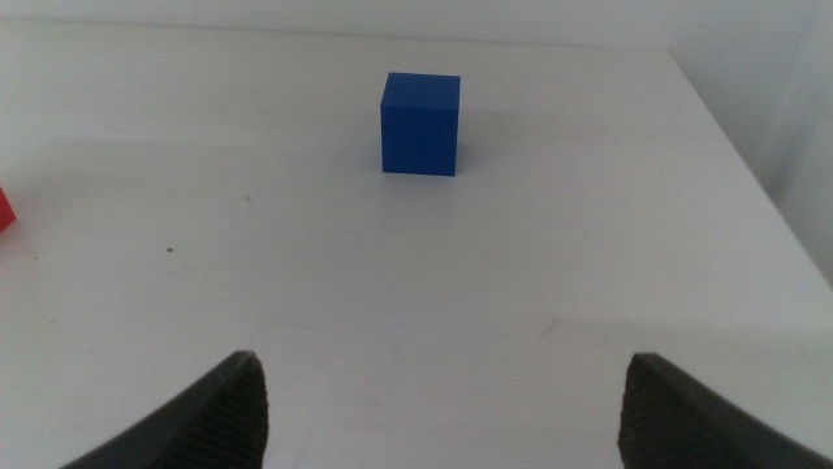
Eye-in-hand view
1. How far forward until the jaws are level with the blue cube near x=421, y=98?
For the fingertips to be even with the blue cube near x=421, y=98, the arm must advance 297 millimeters.
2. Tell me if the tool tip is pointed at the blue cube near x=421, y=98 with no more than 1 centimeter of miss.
No
